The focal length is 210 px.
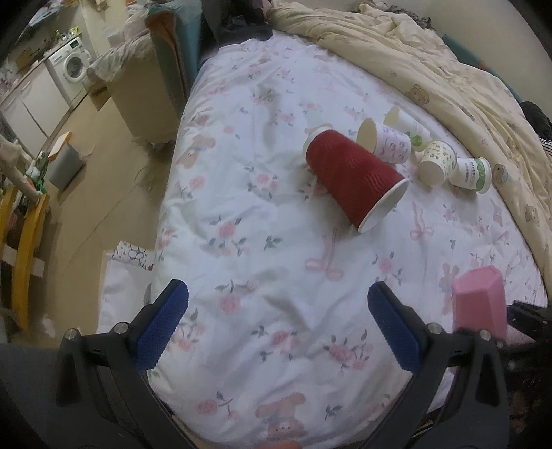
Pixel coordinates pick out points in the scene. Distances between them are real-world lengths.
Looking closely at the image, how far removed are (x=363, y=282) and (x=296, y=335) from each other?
0.320ft

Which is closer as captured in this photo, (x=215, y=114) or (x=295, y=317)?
(x=295, y=317)

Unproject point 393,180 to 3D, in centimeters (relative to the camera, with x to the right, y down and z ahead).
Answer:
(11.8, -4.2, 19.1)

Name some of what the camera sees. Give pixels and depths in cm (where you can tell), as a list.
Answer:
- cream blanket (431, 69)
- bed (276, 242): 23.8 cm

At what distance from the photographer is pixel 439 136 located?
34.6 cm

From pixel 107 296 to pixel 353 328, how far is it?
0.669 meters

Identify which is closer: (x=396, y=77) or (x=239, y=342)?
(x=239, y=342)

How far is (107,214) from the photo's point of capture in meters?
0.769

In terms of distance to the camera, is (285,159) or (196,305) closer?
(196,305)

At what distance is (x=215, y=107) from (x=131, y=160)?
2.842ft

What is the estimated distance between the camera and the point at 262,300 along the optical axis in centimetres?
20.8

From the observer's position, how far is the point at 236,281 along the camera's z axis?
8.26 inches

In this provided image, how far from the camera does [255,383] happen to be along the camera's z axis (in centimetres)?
16.3

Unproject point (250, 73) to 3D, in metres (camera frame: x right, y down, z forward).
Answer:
(-0.058, -0.327, 0.383)

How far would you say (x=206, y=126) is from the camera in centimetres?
29.8

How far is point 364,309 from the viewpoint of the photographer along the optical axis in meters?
0.209

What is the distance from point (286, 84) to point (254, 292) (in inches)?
15.87

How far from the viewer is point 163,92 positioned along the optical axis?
53.6 centimetres
